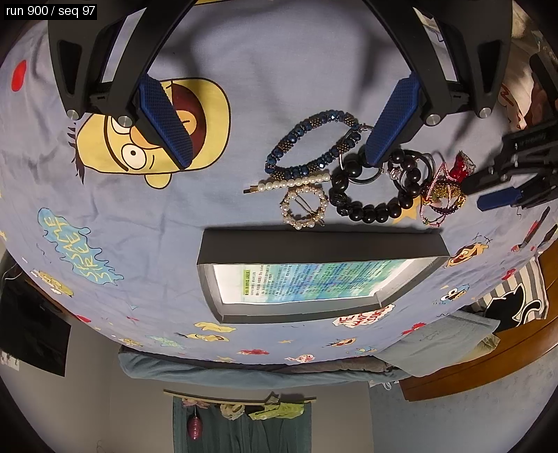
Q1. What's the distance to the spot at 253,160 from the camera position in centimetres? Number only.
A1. 14.7

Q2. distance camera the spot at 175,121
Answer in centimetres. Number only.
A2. 8.2

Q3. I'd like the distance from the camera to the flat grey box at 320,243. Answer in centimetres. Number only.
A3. 19.1

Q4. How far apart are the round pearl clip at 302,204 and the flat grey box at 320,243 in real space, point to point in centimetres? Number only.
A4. 4.0

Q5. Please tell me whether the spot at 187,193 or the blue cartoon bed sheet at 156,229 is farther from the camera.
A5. blue cartoon bed sheet at 156,229

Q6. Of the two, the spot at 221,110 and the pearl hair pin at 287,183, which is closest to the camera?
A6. spot at 221,110

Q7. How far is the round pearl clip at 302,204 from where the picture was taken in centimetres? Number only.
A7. 17.9

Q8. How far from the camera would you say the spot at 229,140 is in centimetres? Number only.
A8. 13.5

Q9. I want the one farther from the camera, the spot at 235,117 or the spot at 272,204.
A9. spot at 272,204

